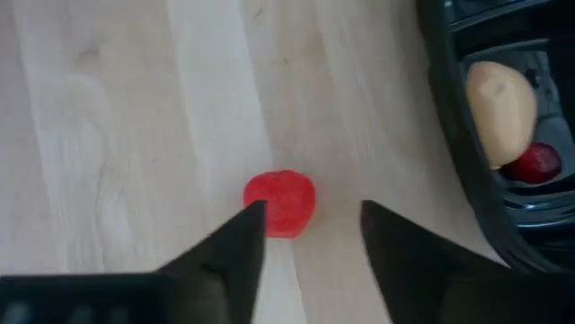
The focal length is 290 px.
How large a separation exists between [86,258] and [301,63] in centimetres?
17.8

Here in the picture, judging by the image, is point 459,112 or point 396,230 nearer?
point 396,230

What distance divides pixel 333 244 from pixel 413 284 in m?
0.107

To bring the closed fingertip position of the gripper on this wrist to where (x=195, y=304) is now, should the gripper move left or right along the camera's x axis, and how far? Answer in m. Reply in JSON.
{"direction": "left", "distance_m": 0.025}

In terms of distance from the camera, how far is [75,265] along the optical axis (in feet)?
0.572

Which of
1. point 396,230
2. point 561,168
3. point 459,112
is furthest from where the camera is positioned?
point 561,168

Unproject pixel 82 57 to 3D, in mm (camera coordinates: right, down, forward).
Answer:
(-132, -68, 183)

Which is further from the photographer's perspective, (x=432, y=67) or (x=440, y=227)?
(x=440, y=227)

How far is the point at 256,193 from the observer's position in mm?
150

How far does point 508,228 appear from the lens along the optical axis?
12.9cm

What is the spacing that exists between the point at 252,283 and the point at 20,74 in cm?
20.9

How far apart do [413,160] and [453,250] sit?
0.122 meters

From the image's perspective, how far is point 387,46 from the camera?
7.31 inches

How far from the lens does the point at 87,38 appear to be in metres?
0.184

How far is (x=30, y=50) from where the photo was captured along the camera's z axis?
0.183 meters

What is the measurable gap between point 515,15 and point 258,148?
15.5 centimetres

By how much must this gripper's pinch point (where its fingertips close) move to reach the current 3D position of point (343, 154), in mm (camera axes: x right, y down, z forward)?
(23, -25, 71)

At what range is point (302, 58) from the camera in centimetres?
18.5

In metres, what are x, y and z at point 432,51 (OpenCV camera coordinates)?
(0.072, -0.057, 0.145)

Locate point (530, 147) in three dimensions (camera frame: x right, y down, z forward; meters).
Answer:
(0.135, -0.010, 0.161)

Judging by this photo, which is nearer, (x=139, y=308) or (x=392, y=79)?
(x=139, y=308)

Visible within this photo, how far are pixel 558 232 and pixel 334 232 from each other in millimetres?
124

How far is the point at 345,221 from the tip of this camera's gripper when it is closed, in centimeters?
7.4

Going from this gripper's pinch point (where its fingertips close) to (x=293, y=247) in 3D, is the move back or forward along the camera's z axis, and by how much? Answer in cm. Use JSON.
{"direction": "forward", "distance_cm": 6.7}

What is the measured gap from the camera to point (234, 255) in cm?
6.6

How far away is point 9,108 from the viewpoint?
0.593 ft

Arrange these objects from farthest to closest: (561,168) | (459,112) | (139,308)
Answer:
(561,168)
(459,112)
(139,308)
